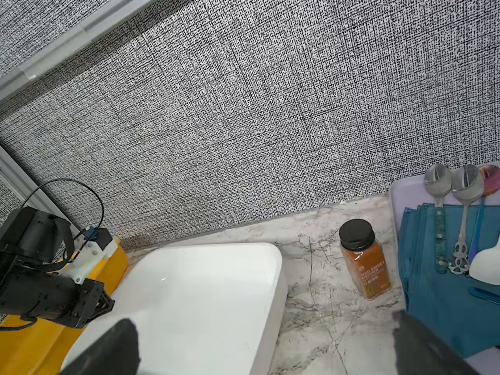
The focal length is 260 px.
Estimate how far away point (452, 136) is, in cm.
49.6
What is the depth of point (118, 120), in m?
0.638
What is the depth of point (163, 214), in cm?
76.3
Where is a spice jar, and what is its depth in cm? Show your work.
Location: (362, 252)
Edge pixels: (351, 220), (377, 295)
Size in the image = √((377 - 351)² + (295 - 220)²) = 79 px
Real size ≈ 10.9 cm
Distance = focal length · real size / size in the image = 260 · 10.9 / 79 = 35.9 cm
